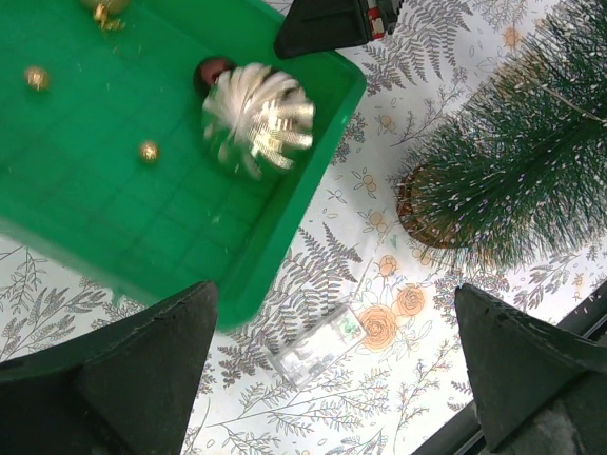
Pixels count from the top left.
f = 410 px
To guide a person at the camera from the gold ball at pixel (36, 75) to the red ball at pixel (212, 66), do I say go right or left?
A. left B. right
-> B
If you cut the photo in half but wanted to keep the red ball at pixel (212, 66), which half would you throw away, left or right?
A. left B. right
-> B
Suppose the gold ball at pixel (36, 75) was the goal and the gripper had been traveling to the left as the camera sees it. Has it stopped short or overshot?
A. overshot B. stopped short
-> B
